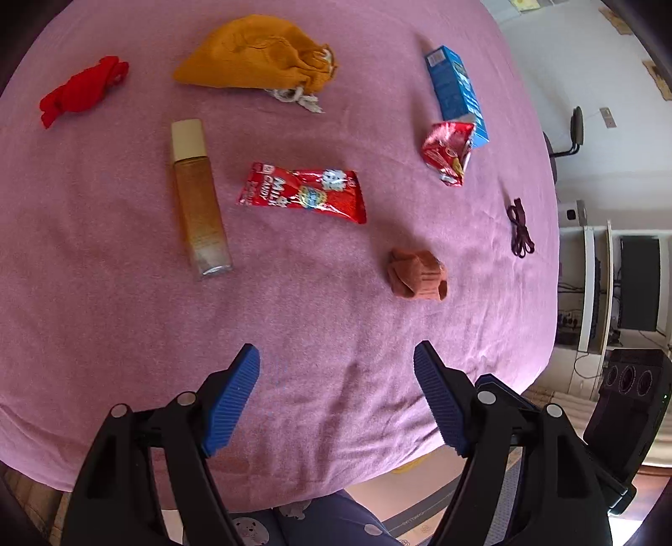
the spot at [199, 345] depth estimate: 18 centimeters
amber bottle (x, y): [197, 197]
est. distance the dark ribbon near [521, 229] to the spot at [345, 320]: 38 centimeters
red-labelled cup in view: nope
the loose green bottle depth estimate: not in view
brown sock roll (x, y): [417, 275]
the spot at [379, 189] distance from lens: 25 centimeters
